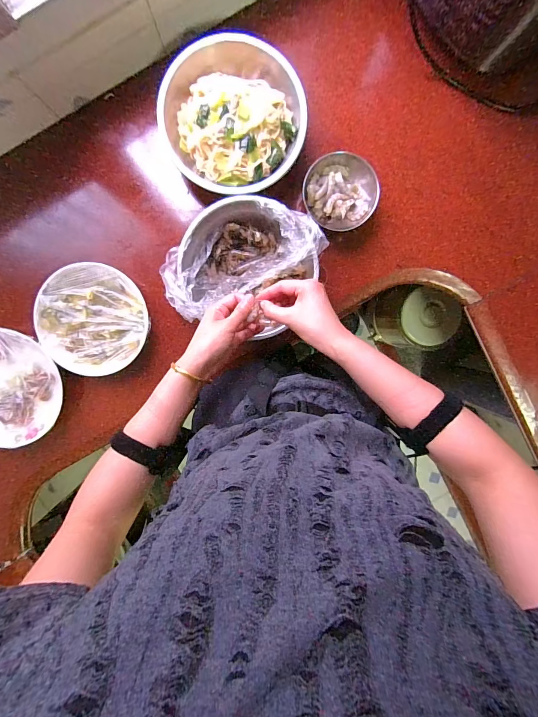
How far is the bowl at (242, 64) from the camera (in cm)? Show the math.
Opposite edges: (232, 32), (232, 195)
Actual size ≈ 24.5 cm
Size in pixels = 195 − 32 = 163 px
Focal length ≈ 330 px
Distance = focal length × actual size ÷ size in pixels = 330 × 24.5 ÷ 163 = 49.6 cm
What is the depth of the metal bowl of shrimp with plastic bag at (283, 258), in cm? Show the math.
Opposite edges: (162, 281), (318, 225)
Actual size ≈ 25.8 cm
Size in pixels = √((318 − 162)² + (281 − 225)²) = 166 px
Distance = focal length × actual size ÷ size in pixels = 330 × 25.8 ÷ 166 = 51.3 cm
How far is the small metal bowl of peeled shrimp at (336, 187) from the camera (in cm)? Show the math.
Opposite edges: (341, 151), (341, 232)
Actual size ≈ 12.9 cm
Size in pixels = 232 − 151 = 81 px
Distance = focal length × actual size ÷ size in pixels = 330 × 12.9 ÷ 81 = 52.6 cm
